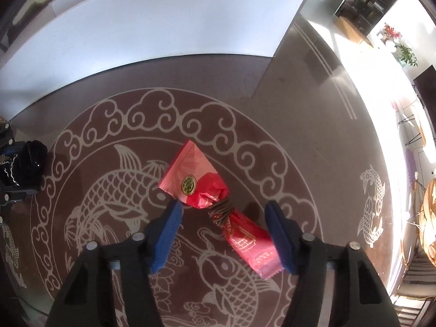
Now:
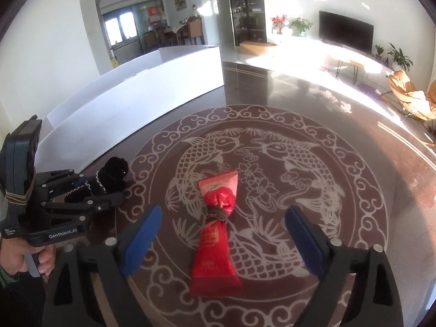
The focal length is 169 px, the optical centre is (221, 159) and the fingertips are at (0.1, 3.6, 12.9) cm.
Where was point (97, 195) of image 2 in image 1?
[12, 187]
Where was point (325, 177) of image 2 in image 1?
[236, 326]
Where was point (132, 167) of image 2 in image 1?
[56, 145]
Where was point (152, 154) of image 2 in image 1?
[78, 140]
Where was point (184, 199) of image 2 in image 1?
[79, 244]
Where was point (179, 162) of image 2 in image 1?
[92, 187]
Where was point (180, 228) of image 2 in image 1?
[69, 265]
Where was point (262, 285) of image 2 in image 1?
out of view
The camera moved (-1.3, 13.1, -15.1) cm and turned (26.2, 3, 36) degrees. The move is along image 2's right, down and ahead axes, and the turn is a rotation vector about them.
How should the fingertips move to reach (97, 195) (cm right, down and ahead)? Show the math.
Same point in image 1: (12, 187)
Lens distortion: too large to triangulate
Estimated depth ≈ 15.8 cm
Right of the camera ≈ -14.7 cm
Down from the camera ≈ 4.2 cm
From the fingertips = (right, down, depth) - fingertips = (-14.7, 4.2, 15.8) - (0.1, 3.6, 12.9) = (-14.8, 0.6, 2.9) cm
If I closed now, would that point be between the fingertips? no
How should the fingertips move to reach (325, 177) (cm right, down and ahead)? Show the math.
Same point in image 1: (236, 326)
Lens distortion: too large to triangulate
Estimated depth ≈ 18.0 cm
Right of the camera ≈ 12.9 cm
Down from the camera ≈ 2.2 cm
From the fingertips = (right, down, depth) - fingertips = (12.9, 2.2, 18.0) - (0.1, 3.6, 12.9) = (12.8, -1.4, 5.1) cm
If I closed now, would that point be between the fingertips? no
